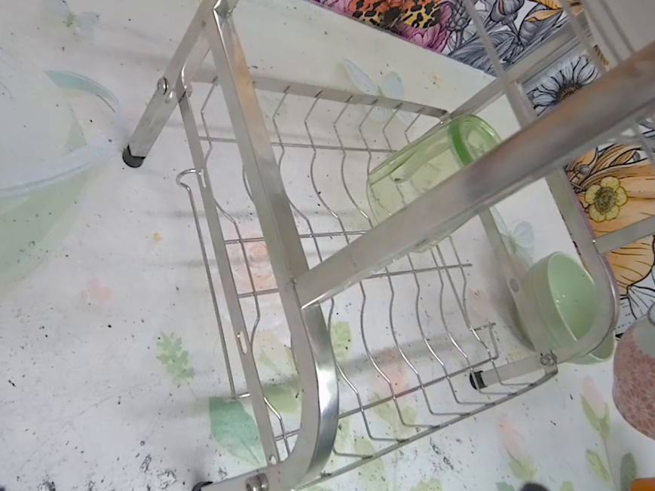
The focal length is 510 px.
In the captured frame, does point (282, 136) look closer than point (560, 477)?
Yes

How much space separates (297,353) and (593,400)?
1.836 ft

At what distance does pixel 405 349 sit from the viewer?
1.577 feet

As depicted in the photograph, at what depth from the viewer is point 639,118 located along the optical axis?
0.131 meters

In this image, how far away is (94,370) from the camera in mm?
297

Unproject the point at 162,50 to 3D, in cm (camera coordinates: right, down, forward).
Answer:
(-14.9, -16.3, 43.3)

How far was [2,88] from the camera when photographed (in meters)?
0.324

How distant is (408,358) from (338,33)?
378 mm

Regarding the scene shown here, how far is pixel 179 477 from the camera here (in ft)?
1.008

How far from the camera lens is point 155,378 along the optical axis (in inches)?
12.58

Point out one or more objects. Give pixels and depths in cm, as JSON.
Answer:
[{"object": "pale green bowl", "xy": [563, 296], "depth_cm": 56.6}]

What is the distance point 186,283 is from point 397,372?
8.19 inches

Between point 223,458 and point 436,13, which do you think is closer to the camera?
point 223,458

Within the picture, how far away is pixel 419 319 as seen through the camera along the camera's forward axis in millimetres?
509

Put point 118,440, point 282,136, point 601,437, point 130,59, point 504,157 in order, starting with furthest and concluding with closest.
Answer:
point 601,437 > point 282,136 > point 130,59 > point 118,440 > point 504,157

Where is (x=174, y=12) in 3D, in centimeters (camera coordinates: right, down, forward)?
(-14.7, -20.7, 46.2)

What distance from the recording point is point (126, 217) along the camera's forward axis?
0.349 m

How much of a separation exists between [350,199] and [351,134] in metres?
0.085
